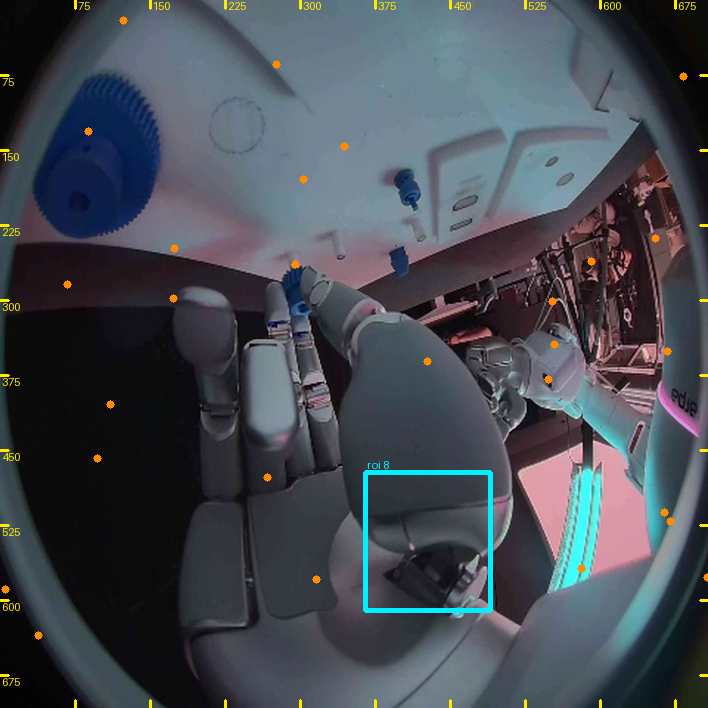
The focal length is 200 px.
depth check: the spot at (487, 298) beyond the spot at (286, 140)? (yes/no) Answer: Yes.
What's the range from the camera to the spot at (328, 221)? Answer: It's roughly 135 millimeters from the lens.
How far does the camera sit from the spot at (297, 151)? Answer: The depth is 74 millimeters.
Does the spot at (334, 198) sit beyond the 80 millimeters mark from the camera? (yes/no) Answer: Yes.
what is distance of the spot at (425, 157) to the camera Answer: That's 93 millimeters.
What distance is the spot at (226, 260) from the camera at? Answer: Approximately 131 millimeters.
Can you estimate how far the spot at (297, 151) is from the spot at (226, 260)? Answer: Approximately 92 millimeters.
